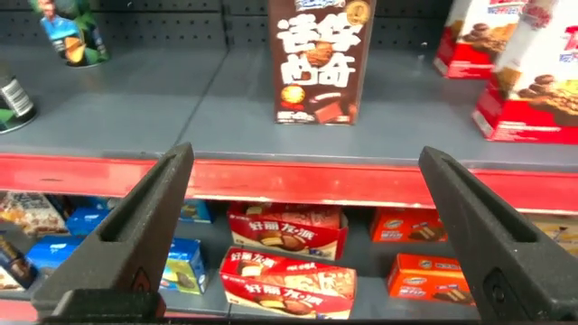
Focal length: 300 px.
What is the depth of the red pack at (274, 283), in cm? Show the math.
True size ≈ 23.4 cm
Opposite edges: (220, 273), (353, 299)
Size in pixels = √((353 − 220)² + (299 − 273)²) = 136 px
Distance = focal length × true size ÷ size in pixels = 300 × 23.4 ÷ 136 = 51.6 cm
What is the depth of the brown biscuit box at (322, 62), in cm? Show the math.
True size ≈ 9.0 cm
Opposite edges: (273, 62), (366, 62)
Size in pixels = 366 − 273 = 93 px
Distance = focal length × true size ÷ size in pixels = 300 × 9.0 ÷ 93 = 29.0 cm
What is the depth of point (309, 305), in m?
0.52
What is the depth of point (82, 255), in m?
0.07
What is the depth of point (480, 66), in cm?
40.6
